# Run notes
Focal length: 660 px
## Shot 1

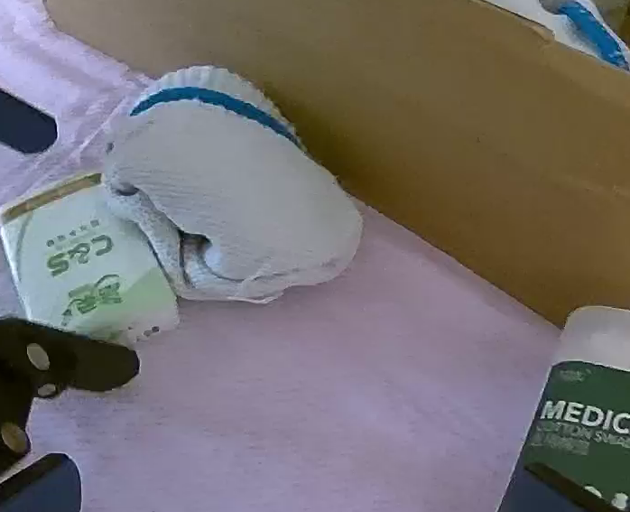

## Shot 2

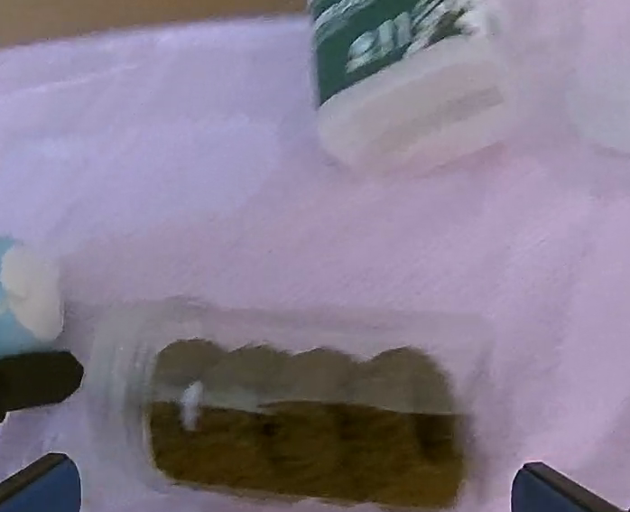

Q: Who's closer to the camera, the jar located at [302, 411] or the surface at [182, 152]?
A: The jar located at [302, 411]
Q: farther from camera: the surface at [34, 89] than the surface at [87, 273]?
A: Yep
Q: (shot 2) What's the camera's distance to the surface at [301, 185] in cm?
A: 22.1 cm
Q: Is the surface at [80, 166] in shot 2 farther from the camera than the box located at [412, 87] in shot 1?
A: Yep
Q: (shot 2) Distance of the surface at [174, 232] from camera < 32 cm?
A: Yep
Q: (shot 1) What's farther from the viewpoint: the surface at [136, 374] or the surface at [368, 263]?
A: The surface at [368, 263]
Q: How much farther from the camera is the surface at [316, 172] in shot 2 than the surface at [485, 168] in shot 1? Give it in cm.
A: 4.0 cm
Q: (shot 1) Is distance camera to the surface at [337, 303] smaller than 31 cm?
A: Yep
